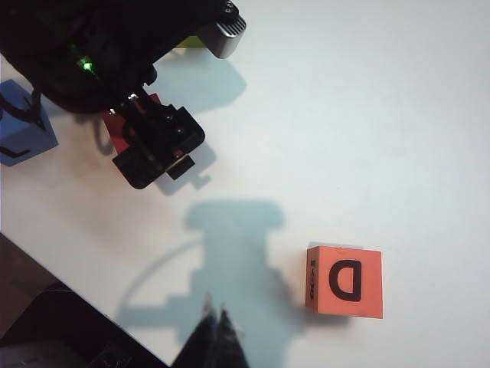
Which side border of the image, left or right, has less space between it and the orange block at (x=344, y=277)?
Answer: Right
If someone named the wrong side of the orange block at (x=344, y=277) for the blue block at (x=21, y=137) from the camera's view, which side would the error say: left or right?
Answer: Right
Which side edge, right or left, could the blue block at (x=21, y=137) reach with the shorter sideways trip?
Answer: Left
